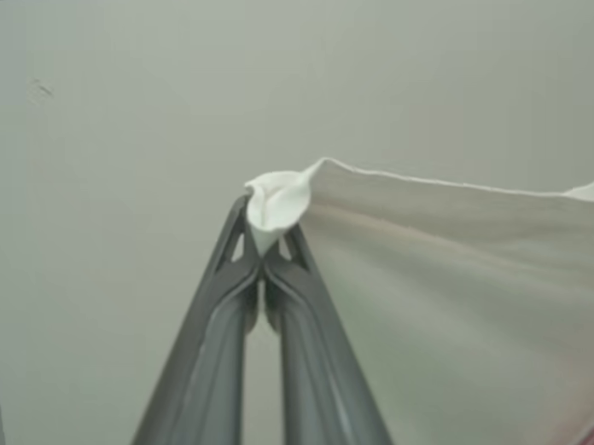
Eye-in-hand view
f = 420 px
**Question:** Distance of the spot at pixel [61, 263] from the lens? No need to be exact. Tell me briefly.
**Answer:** 55 centimetres or so.

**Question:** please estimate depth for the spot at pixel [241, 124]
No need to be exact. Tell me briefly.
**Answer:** 57 centimetres or so.

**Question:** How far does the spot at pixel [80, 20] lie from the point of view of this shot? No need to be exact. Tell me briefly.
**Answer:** Approximately 52 centimetres.

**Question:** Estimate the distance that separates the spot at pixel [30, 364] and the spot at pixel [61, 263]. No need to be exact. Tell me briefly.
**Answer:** Just about 15 centimetres.

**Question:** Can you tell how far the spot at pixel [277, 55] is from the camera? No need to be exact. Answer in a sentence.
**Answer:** Its depth is about 57 centimetres.

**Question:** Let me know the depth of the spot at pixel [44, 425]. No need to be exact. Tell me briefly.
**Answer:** Looks like 56 centimetres.

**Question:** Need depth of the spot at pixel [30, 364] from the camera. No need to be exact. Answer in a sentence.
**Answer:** The camera is 55 centimetres from the spot at pixel [30, 364].

